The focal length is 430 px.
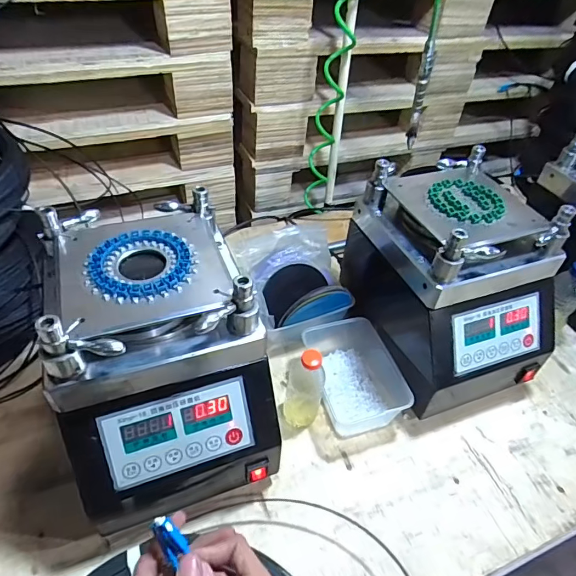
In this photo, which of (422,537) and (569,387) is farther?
(569,387)

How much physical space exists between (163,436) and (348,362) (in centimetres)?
35.3

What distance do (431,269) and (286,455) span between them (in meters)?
0.326

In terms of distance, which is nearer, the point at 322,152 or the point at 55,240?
the point at 55,240

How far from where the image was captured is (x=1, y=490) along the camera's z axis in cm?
54.8

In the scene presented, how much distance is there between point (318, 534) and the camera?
1.778 ft

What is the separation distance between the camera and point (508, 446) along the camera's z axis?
0.645 meters

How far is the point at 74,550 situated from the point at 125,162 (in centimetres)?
72.5

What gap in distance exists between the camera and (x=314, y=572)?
20.19 inches

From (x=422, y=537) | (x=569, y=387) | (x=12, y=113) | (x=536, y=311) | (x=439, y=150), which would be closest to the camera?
(x=422, y=537)

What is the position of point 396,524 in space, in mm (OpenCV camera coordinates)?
(139, 302, 552)

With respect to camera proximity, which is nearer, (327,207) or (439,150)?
(327,207)

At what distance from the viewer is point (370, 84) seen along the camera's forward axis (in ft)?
3.413

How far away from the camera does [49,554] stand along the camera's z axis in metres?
0.499

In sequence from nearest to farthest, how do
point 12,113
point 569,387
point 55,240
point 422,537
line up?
point 55,240
point 422,537
point 569,387
point 12,113

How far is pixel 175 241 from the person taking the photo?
496 mm

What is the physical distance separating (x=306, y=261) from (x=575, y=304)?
18.14 inches

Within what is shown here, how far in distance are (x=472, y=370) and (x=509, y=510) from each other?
190mm

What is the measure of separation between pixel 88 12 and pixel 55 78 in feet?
1.094

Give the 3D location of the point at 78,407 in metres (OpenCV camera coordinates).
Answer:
(-0.204, 0.117, 0.421)

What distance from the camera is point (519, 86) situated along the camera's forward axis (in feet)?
3.793

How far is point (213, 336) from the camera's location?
449 mm

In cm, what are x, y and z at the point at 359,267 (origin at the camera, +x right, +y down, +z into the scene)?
(12.6, -3.5, 76.2)
